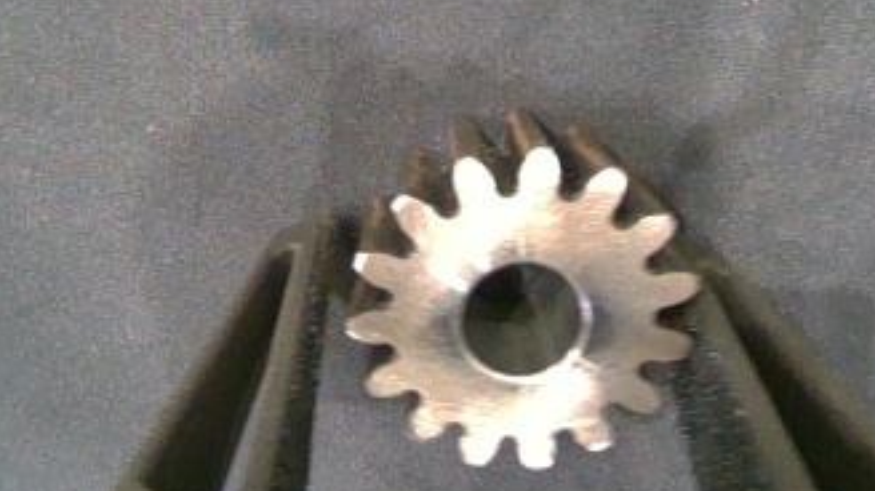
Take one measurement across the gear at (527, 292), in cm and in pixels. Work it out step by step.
Actual size ≈ 4.2 cm
Endpoints: (408, 423), (629, 180)
Size in pixels = sqrt((629 - 408)^2 + (423 - 180)^2) = 328 px
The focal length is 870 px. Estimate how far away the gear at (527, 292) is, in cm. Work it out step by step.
Distance = focal length * actual size / size in pixels = 870 * 4.2 / 328 = 11.1 cm
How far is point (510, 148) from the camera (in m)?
0.113
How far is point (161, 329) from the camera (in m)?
0.131
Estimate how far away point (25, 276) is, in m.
0.129
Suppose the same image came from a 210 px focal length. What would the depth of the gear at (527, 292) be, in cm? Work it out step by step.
Distance = focal length * actual size / size in pixels = 210 * 4.2 / 328 = 2.7 cm
